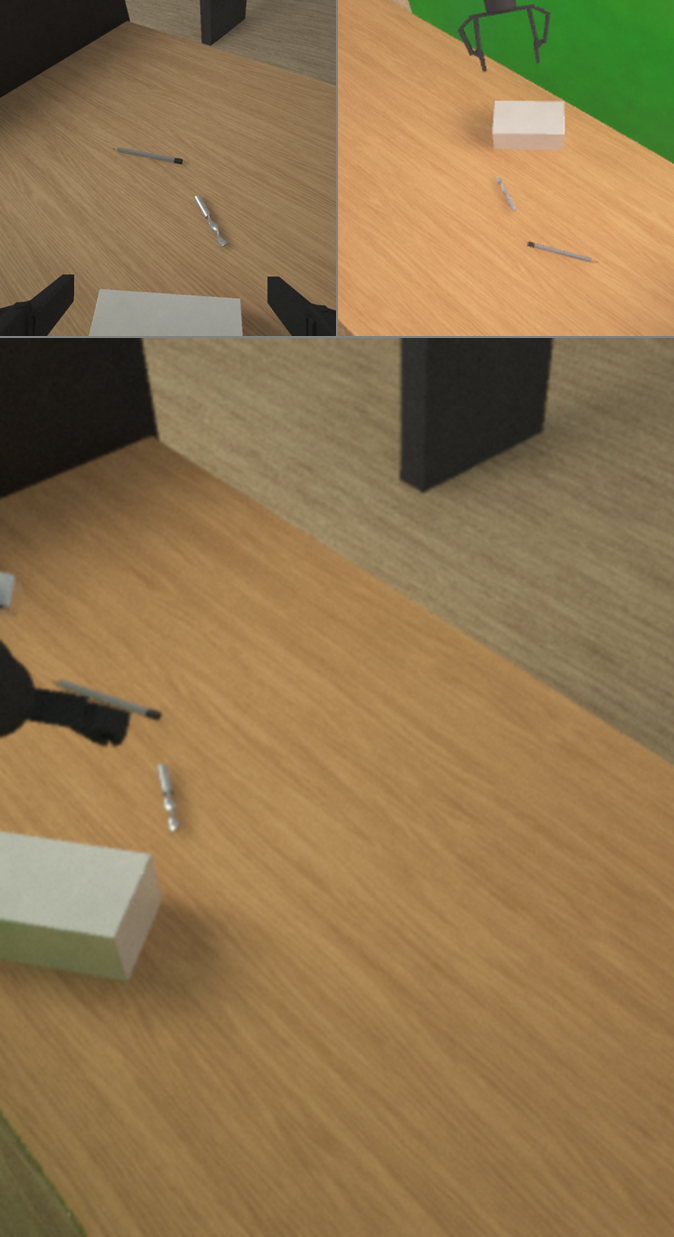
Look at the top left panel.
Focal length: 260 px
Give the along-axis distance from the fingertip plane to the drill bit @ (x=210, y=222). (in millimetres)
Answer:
274 mm.
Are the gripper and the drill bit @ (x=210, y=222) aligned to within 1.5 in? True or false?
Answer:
False.
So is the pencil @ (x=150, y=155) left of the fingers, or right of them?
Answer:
Left.
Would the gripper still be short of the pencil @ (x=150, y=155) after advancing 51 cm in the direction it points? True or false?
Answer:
False.
